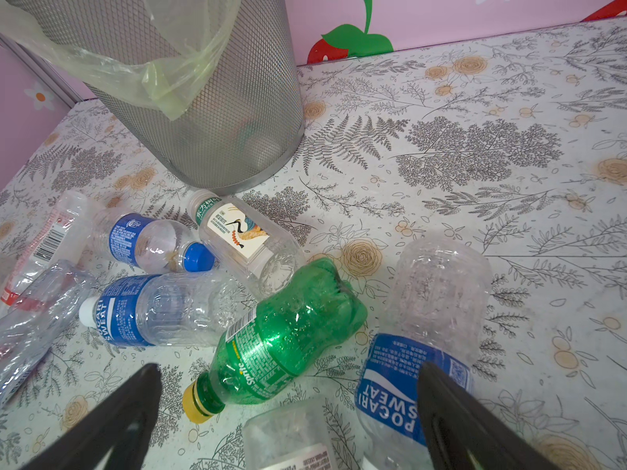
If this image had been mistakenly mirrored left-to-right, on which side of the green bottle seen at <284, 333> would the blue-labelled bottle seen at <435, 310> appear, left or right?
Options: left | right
left
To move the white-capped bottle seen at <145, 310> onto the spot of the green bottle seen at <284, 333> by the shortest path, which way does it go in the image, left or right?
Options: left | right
right
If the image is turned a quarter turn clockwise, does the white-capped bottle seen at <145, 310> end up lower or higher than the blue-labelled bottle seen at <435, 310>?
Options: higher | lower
higher
